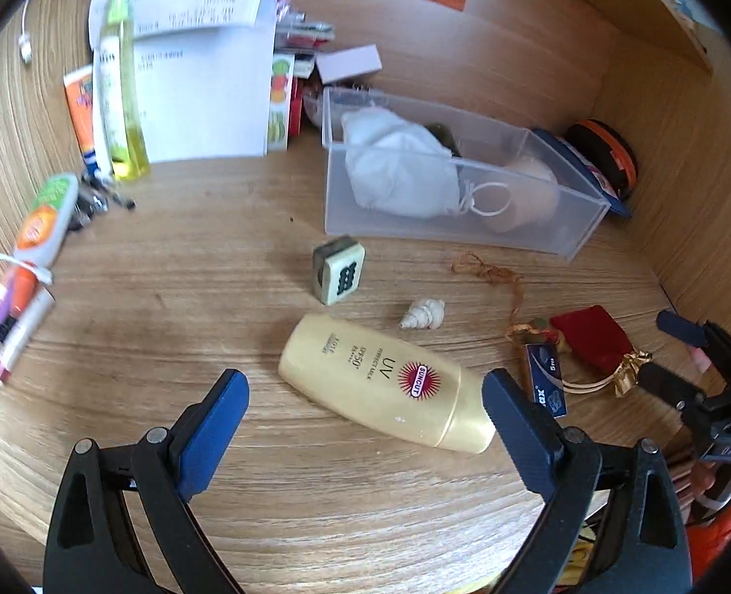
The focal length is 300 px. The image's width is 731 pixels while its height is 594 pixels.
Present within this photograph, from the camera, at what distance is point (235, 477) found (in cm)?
10.6

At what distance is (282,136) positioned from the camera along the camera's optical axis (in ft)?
0.92

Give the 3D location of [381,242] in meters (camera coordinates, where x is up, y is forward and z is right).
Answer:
(0.040, 0.219, 0.012)

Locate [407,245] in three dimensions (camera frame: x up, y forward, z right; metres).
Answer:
(0.039, 0.223, 0.031)

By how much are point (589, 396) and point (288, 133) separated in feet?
1.22

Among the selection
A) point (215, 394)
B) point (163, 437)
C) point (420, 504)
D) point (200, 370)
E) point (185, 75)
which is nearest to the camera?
point (163, 437)

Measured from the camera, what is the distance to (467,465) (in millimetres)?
126

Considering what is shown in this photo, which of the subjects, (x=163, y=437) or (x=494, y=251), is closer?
(x=163, y=437)

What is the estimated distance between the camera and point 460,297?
198mm

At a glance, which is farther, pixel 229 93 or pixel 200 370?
pixel 229 93

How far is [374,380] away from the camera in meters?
0.12

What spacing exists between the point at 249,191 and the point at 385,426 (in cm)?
21.6

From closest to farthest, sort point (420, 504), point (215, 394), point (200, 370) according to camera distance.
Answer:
point (215, 394) < point (420, 504) < point (200, 370)

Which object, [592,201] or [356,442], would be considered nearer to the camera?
[356,442]

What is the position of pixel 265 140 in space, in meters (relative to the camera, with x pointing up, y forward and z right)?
(0.163, 0.272, -0.105)

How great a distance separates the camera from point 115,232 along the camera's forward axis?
0.588 feet

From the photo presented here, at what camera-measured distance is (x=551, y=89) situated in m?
0.35

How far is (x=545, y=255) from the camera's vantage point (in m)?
0.25

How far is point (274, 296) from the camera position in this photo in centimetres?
17.2

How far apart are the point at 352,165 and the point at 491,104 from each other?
0.38 m

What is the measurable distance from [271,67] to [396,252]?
0.21 metres

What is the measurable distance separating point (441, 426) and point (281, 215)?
0.604 ft

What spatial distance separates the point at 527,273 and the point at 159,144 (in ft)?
1.28
